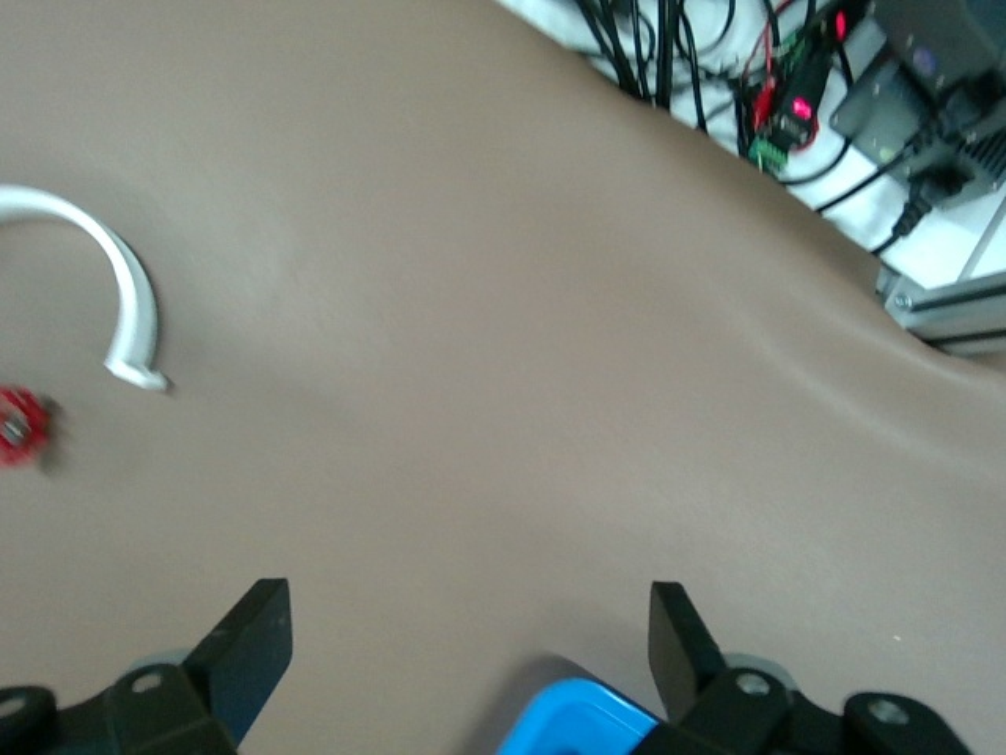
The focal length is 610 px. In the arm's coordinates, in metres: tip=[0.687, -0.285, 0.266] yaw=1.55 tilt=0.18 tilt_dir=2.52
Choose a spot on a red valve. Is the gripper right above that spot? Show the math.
Red valve: pixel (22, 412)
Going straight down, the gripper lands at: (455, 496)
Gap right in the image: about -0.277 m
Gap up in the image: about 0.062 m
Image right, in the arm's axes = (cos(yaw), sin(yaw)) = (cos(1.55), sin(1.55)) = (0.021, 1.000)
Image up, in the arm's axes = (-sin(yaw), cos(yaw)) = (-1.000, 0.021)
Move = gap right * image right + gap up * image up = -0.277 * (0.021, 1.000) + 0.062 * (-1.000, 0.021) = (-0.068, -0.276) m
Goal = tip + move = (0.687, -0.285) + (-0.068, -0.276) = (0.619, -0.561) m
Distance to move = sqrt((-0.068)^2 + (-0.276)^2) = 0.284 m
Lined up (within 0.02 m)? 0.284 >= 0.02, so no
